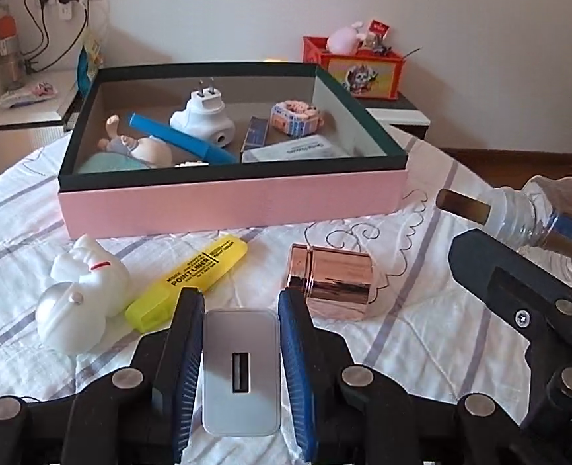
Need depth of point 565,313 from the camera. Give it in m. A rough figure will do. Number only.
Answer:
0.08
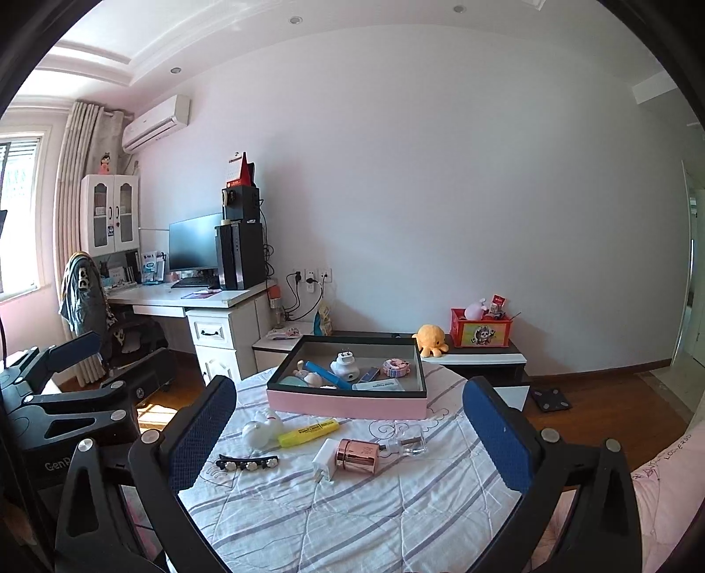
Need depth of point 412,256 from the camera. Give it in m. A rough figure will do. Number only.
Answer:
1.53
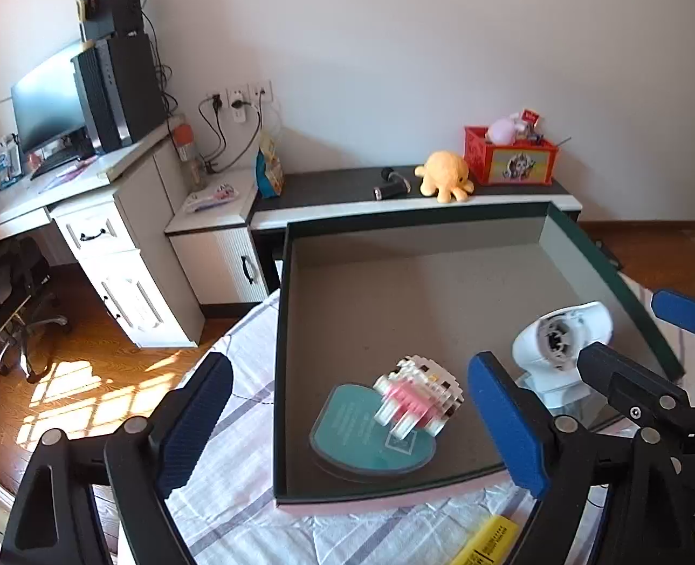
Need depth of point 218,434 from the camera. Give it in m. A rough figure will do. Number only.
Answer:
0.21
